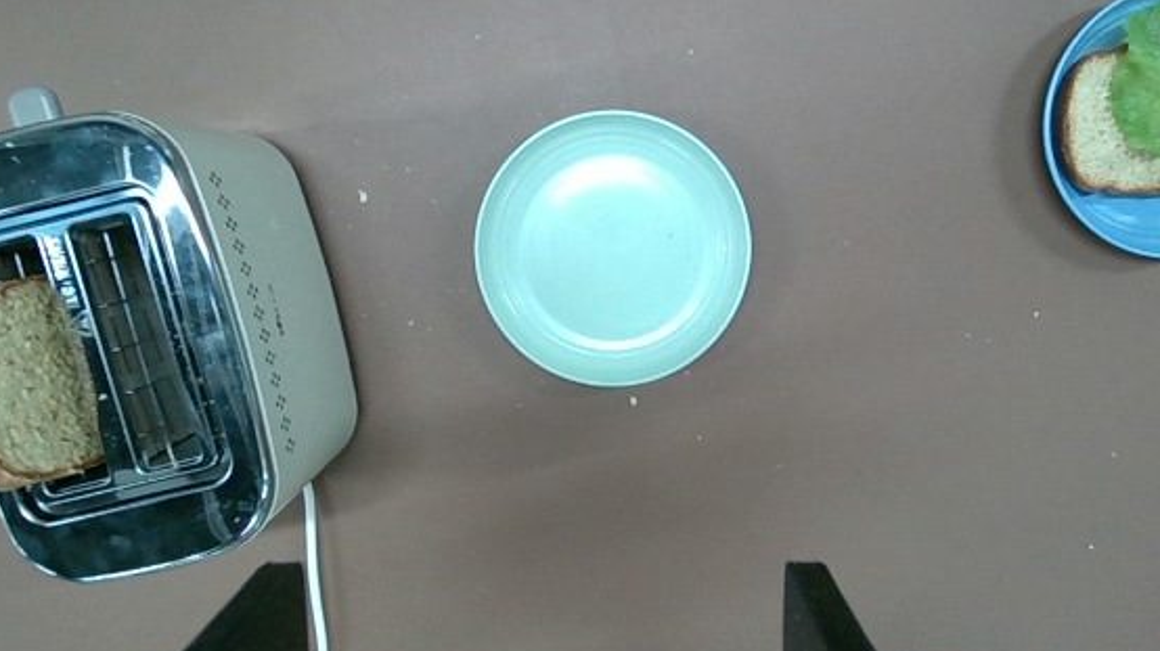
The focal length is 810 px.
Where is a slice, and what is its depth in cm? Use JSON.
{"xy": [9, 384], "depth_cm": 40.7}
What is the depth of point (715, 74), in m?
0.596
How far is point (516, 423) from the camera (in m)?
0.619
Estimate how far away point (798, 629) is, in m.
0.138
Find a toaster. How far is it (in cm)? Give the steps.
Location: (170, 233)
Edge pixels: (72, 116), (215, 554)
Size in pixels = √((215 - 72)² + (554 - 116)²) = 461 px
Real size ≈ 24.5 cm
Distance = focal length × real size / size in pixels = 810 × 24.5 / 461 = 43.0 cm
